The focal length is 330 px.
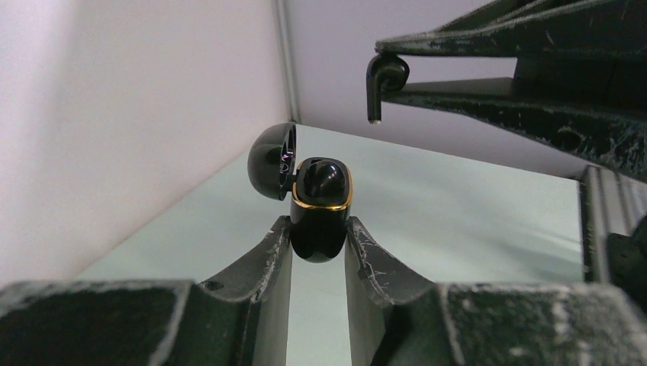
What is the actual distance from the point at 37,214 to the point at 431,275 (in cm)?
58.9

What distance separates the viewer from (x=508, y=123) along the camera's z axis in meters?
0.129

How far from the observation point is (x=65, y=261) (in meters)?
0.524

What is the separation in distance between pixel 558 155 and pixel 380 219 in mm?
426

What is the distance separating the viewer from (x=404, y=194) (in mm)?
646

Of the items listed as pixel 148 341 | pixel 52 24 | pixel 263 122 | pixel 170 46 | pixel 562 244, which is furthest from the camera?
pixel 263 122

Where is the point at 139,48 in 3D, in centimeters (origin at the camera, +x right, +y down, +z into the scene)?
(-31.6, -22.9, 55.1)

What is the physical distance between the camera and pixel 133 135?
57.8 centimetres

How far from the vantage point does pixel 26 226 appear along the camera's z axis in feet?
1.537

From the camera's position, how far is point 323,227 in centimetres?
11.9

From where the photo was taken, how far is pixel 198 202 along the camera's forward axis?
2.195 ft

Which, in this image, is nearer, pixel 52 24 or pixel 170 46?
pixel 52 24

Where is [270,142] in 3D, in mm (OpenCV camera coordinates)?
(-21, -15, 123)

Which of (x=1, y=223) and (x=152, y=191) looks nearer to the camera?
(x=1, y=223)

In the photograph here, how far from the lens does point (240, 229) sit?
23.48 inches

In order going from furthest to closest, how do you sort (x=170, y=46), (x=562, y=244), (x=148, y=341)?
(x=170, y=46) → (x=562, y=244) → (x=148, y=341)

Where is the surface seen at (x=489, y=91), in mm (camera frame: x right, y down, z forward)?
(66, -37, 132)

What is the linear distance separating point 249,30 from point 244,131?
23.5cm

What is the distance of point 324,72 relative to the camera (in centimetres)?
86.7

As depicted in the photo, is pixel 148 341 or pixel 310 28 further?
pixel 310 28

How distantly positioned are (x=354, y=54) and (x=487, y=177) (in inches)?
16.44

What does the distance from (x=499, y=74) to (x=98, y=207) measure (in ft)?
2.588

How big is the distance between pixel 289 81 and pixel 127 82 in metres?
0.450
